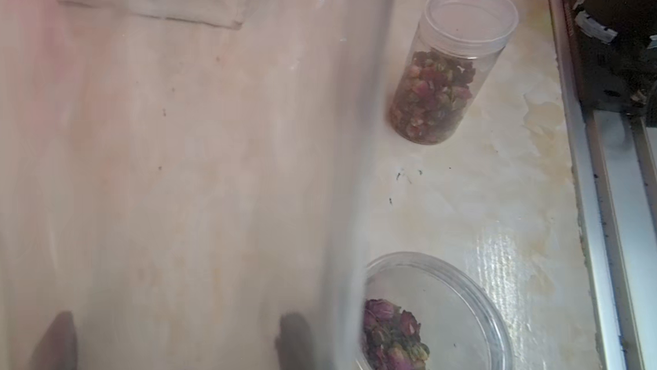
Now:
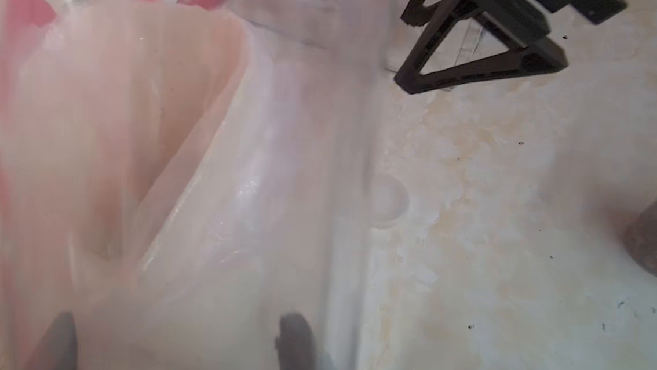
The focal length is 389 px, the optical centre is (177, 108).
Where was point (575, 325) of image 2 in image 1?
[371, 207]
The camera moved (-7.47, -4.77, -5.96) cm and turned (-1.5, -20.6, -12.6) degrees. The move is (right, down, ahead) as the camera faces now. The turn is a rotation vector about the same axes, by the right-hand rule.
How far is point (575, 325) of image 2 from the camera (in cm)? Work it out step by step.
In image 1: (371, 207)
Lens distortion: small, but non-square pixels can throw off triangulation
Depth ~ 31.3 cm
